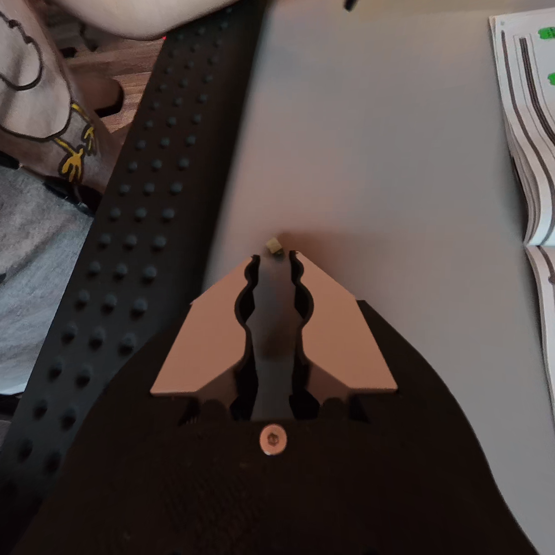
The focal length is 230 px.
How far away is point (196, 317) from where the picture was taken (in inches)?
3.47

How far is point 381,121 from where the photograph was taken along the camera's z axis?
175mm

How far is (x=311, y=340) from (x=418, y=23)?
0.284 meters

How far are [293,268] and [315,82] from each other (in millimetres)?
179

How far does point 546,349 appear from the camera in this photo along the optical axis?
0.116 meters

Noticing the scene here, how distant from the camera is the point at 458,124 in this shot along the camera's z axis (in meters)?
0.162

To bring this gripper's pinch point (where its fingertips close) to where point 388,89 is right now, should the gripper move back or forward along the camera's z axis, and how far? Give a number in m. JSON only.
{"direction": "forward", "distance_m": 0.029}

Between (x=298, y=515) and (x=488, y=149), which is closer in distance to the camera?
(x=298, y=515)

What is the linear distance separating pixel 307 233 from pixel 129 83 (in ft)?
6.590

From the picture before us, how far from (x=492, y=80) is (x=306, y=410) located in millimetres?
258

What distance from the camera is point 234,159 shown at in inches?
7.54

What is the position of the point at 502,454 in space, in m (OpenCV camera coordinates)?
(0.105, 0.082, 0.108)

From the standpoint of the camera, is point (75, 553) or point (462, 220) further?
point (462, 220)

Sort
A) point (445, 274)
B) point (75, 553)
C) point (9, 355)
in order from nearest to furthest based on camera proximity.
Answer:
point (75, 553), point (445, 274), point (9, 355)

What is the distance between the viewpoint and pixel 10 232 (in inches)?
6.57

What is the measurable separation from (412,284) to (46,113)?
30.4 centimetres

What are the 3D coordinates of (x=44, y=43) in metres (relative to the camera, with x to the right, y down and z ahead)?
(-0.190, -0.191, 0.190)

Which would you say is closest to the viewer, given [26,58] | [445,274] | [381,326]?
[381,326]

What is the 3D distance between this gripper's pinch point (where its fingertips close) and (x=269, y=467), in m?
0.118

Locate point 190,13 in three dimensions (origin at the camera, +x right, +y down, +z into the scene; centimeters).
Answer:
(-7.9, -24.2, 21.3)

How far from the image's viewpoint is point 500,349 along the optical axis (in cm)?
12.0

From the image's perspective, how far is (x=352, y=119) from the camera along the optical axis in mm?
181

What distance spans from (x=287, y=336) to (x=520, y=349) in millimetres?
120

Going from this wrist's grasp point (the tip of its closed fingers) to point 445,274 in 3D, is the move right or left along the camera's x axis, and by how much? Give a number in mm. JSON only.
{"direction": "right", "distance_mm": 100}

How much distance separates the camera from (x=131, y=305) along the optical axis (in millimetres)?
145

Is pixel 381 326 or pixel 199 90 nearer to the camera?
pixel 381 326

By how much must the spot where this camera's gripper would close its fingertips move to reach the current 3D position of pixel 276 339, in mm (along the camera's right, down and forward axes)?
(1, 52, -10)
